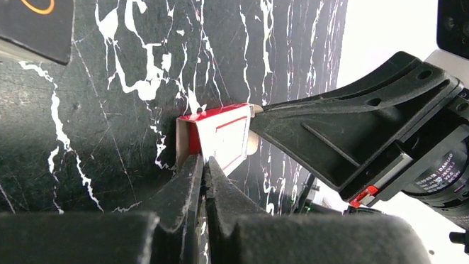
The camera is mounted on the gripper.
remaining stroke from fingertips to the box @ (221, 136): 1.5 centimetres
